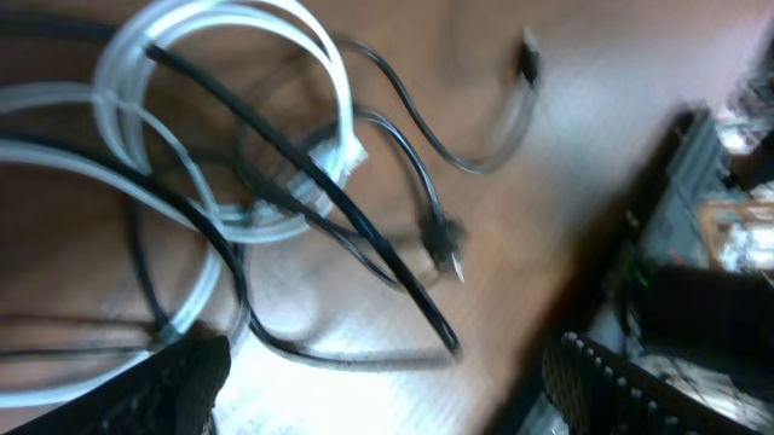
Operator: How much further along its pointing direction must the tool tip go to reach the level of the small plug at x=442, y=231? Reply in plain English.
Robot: The small plug at x=442, y=231 lies ahead of the gripper tips, along the gripper axis, by 11.6 cm.
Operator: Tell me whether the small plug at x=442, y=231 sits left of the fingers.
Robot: No
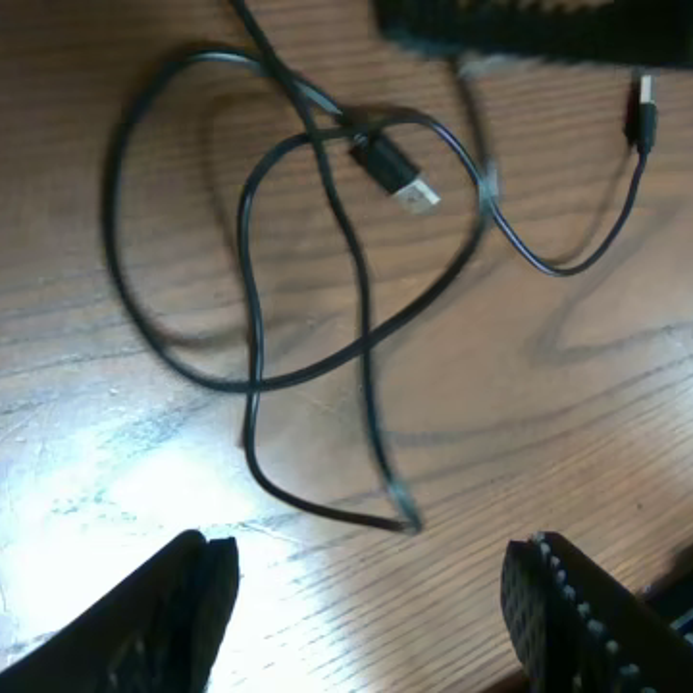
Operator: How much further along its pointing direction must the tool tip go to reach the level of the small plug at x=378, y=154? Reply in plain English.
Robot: The small plug at x=378, y=154 lies ahead of the gripper tips, along the gripper axis, by 16.7 cm.
